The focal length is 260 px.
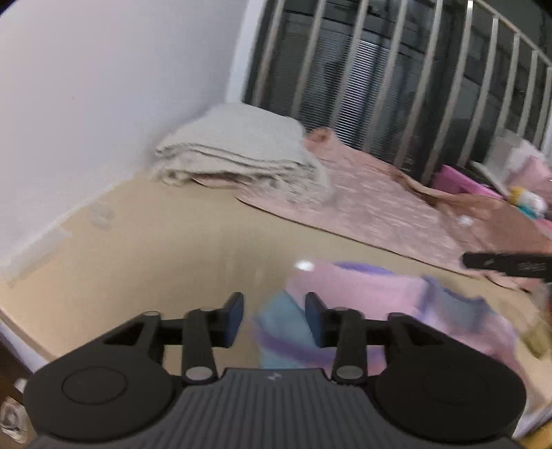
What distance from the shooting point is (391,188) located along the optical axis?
0.700m

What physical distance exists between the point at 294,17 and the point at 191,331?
0.991 meters

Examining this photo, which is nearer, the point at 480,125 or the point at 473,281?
the point at 473,281

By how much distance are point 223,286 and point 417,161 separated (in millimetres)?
921

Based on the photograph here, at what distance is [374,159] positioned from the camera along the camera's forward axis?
0.812m

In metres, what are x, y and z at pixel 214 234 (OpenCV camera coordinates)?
(-0.080, -0.001, 0.331)

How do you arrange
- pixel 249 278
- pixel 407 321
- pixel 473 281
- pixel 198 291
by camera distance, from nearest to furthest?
pixel 407 321 → pixel 198 291 → pixel 249 278 → pixel 473 281

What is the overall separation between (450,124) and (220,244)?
3.036ft

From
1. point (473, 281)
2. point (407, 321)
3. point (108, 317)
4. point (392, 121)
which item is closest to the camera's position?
point (407, 321)

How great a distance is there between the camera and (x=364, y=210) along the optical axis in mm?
496

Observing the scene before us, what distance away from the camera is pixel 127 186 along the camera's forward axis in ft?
1.312

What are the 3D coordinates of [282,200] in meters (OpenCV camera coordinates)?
(0.011, -0.058, 0.438)

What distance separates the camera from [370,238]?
0.403 meters

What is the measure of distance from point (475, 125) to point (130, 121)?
1074 mm

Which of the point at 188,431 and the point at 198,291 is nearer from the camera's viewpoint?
the point at 188,431

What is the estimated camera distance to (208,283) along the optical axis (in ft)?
0.827

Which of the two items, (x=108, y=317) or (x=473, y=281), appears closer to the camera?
(x=108, y=317)

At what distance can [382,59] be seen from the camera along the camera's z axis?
2.280 ft

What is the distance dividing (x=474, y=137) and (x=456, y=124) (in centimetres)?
8.8

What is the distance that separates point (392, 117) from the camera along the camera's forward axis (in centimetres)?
80.5

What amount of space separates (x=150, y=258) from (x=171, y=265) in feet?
0.087

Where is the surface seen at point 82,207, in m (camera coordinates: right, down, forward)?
(-0.294, -0.042, 0.313)

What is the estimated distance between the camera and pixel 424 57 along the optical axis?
62.5cm
